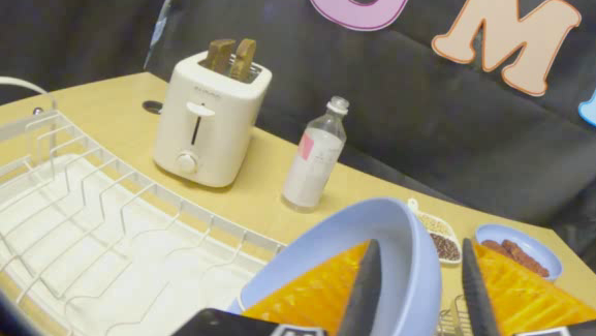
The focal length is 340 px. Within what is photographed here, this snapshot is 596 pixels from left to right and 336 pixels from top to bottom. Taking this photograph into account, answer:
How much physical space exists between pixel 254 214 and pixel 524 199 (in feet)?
2.40

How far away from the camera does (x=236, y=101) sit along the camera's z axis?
1.410 feet

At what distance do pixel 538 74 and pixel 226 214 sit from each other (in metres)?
0.82

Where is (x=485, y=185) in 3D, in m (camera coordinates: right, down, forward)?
(0.498, 0.069, 0.815)

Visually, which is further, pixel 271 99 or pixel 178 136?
pixel 271 99

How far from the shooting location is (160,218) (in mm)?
390

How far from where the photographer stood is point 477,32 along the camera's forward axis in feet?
2.27

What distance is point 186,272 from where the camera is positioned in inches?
13.22

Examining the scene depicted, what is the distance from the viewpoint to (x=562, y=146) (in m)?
0.71

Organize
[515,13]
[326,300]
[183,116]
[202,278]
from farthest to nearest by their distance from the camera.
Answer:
1. [515,13]
2. [183,116]
3. [202,278]
4. [326,300]

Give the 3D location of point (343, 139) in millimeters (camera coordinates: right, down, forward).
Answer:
(66, -48, 486)

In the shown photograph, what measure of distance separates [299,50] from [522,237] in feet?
2.44

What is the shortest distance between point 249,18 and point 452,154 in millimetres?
702

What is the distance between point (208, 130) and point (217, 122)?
19mm

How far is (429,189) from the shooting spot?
2.893 ft

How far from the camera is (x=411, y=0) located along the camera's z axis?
712 millimetres

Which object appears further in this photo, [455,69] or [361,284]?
[455,69]

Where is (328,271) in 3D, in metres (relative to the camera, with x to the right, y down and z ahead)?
(0.009, 0.047, 0.130)

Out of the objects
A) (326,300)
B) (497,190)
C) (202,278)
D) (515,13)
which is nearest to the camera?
(326,300)

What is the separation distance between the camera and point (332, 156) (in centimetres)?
48.8

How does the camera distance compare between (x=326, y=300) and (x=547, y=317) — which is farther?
(x=326, y=300)

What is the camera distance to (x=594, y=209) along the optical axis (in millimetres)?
741

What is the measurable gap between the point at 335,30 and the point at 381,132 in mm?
329
